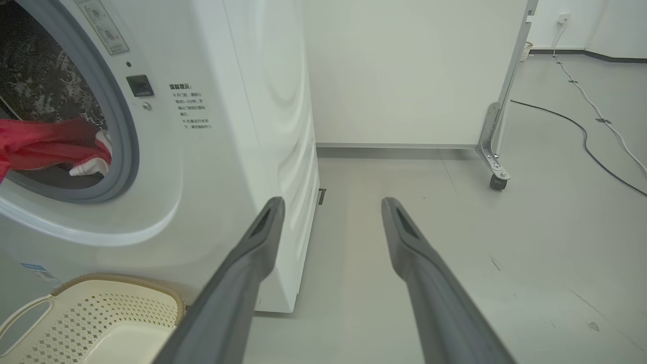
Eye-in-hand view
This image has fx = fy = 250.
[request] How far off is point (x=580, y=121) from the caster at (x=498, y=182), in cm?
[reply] 87.9
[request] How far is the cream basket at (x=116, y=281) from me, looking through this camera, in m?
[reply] 0.455
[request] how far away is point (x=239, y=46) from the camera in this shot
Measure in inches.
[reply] 10.5
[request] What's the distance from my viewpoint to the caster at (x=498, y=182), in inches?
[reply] 30.3
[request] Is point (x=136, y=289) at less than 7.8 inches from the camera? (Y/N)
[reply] N
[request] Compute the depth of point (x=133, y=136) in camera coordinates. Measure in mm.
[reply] 295
